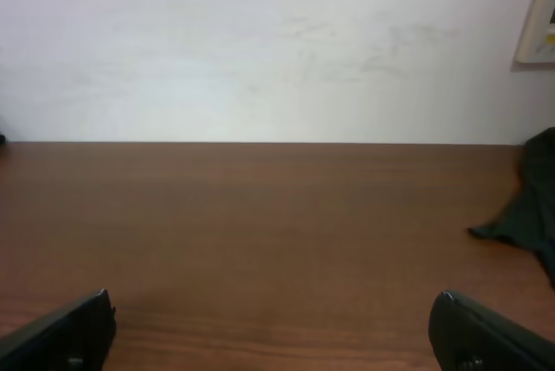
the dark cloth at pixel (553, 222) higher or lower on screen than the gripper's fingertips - higher
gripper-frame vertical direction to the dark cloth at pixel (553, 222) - down
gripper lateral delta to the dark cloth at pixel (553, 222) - right by 12.2 inches
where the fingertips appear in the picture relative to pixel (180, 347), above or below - above
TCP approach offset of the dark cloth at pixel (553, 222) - 9.9 inches
